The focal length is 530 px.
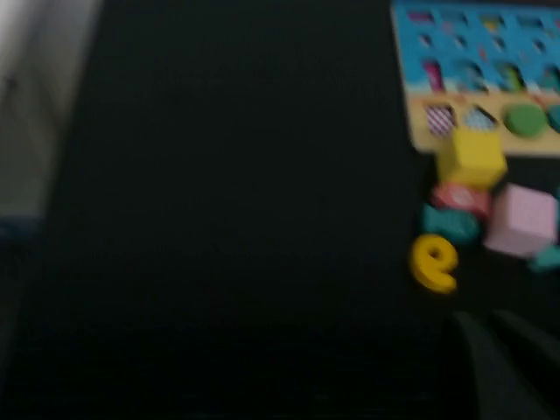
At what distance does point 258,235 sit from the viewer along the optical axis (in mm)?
388

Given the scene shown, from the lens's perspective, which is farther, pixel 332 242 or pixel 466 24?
pixel 466 24

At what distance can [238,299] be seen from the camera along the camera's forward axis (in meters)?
0.361

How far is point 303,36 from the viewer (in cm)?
50.5

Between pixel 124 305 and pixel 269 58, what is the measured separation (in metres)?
0.260

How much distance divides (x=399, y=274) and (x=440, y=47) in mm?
250

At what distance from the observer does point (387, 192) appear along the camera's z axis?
1.382 ft

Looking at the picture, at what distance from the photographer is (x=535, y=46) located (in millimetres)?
527

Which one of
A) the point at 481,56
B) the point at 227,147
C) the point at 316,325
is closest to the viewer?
the point at 316,325

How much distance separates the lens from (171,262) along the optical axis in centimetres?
37.1

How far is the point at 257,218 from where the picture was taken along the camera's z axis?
39.6cm

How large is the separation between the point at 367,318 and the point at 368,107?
0.640 feet

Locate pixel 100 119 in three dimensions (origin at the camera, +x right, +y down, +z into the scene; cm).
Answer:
(-14.6, -7.7, 42.9)

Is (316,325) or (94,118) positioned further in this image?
(94,118)

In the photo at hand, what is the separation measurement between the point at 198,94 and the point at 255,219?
0.132 m

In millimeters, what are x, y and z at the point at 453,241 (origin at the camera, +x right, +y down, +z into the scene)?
(129, 21, 404)

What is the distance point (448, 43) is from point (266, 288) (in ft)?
1.031

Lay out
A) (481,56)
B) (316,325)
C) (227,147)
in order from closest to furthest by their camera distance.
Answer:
(316,325)
(227,147)
(481,56)

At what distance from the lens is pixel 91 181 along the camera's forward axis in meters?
0.399

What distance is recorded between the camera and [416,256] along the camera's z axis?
0.385 m

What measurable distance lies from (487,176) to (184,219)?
23.4cm

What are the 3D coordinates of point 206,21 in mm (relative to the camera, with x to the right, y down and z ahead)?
(-72, -182, 503)

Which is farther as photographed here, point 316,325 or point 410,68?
point 410,68
